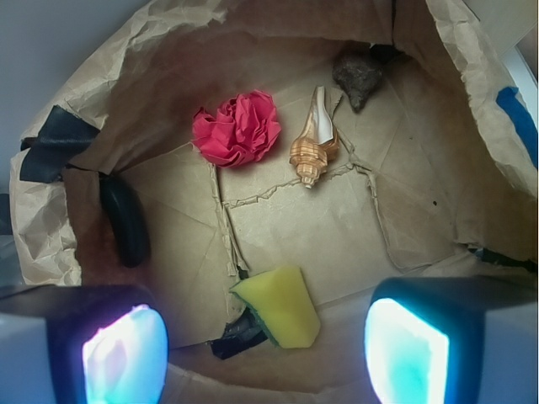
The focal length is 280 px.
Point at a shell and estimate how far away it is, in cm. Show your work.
Location: (315, 147)
Opposite edges: (302, 131), (338, 147)
Span in the image = √((338 − 302)² + (147 − 131)²) = 39 px
True span ≈ 2.7 cm
Depth = focal length × true span ÷ span in the image = 280 × 2.7 ÷ 39 = 19.4 cm
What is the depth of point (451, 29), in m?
0.099
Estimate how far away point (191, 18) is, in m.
0.149
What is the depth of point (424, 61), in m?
0.159
